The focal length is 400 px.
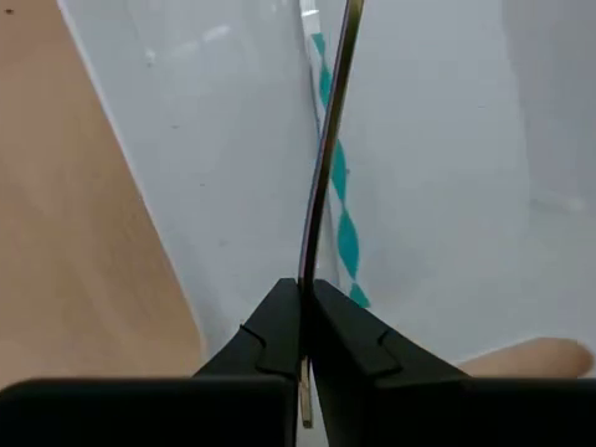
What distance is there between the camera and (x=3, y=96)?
0.133 metres

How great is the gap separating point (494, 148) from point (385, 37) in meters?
0.057

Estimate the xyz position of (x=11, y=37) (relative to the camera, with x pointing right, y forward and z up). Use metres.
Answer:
(-0.099, 0.129, 0.064)

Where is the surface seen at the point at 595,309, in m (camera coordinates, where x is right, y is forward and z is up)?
(0.129, 0.186, -0.038)

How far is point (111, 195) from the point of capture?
0.480ft

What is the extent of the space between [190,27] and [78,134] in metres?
0.056

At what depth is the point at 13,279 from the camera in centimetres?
14.8

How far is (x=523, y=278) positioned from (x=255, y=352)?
0.148 metres

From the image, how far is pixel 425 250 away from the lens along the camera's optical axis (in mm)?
160

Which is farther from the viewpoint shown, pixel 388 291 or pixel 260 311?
pixel 388 291

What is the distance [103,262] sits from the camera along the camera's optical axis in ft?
0.498

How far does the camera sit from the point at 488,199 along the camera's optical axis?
0.523ft

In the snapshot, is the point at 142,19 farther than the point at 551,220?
No

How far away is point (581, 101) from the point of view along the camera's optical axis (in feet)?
0.523

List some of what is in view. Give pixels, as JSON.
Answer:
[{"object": "spoon handle", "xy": [324, 186]}]

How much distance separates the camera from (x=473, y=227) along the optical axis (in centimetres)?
16.1

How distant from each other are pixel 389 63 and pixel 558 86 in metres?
0.065
